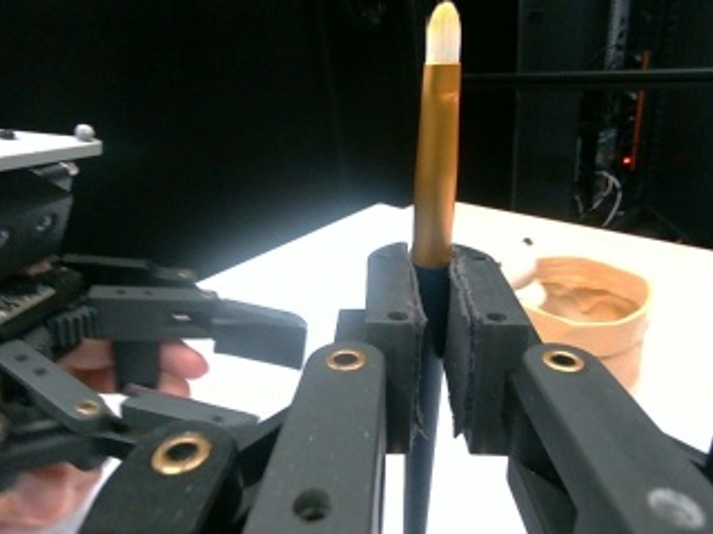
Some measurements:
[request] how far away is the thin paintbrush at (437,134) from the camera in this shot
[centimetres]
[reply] 8.8
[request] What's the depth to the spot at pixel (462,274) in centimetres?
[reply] 9.0
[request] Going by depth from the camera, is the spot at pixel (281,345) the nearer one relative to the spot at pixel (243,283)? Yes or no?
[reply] yes
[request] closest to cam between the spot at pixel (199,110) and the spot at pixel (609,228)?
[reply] spot at pixel (199,110)
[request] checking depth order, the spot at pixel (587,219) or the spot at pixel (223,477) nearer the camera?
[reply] spot at pixel (223,477)
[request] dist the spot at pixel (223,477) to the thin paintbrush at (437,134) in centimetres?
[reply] 6.6
